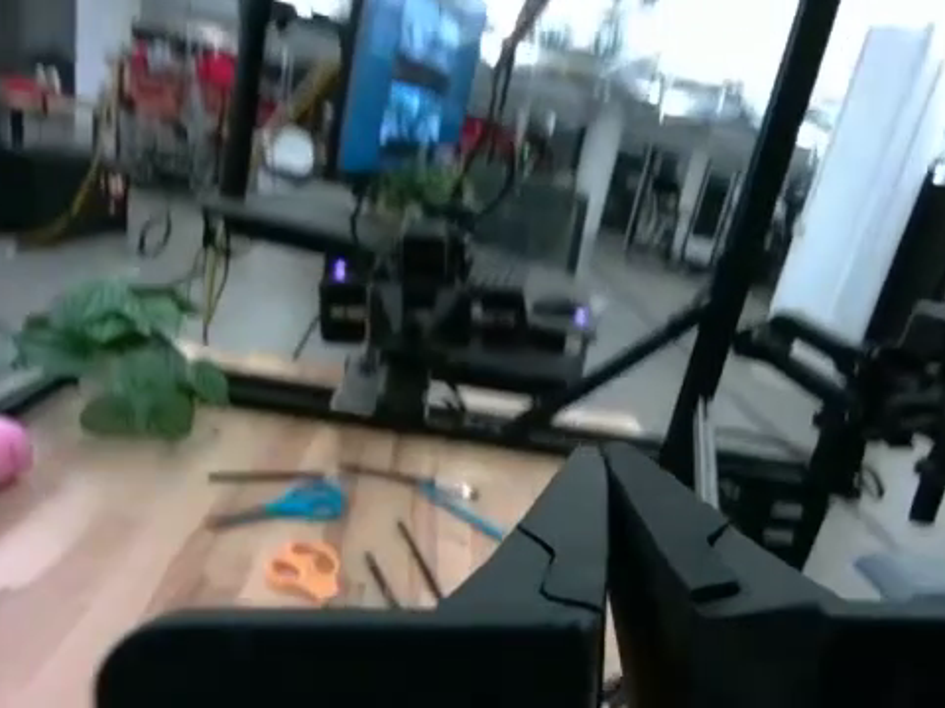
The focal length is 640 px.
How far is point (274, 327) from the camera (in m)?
3.515
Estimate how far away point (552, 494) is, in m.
0.085
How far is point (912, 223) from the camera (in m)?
3.537
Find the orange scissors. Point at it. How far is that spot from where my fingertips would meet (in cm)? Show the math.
Where the fingertips would meet: pixel (598, 471), depth ≈ 11.0 cm
Orange scissors: pixel (304, 569), depth ≈ 50.0 cm
Forward = object depth - fingertip depth = 50.0 - 11.0 = 39.0 cm
Right of the fingertips ≈ -19.5 cm
Down from the fingertips ≈ 14.6 cm
Distance = sqrt(forward^2 + right^2 + down^2) = sqrt(39.0^2 + (-19.5)^2 + 14.6^2) = 46.0 cm
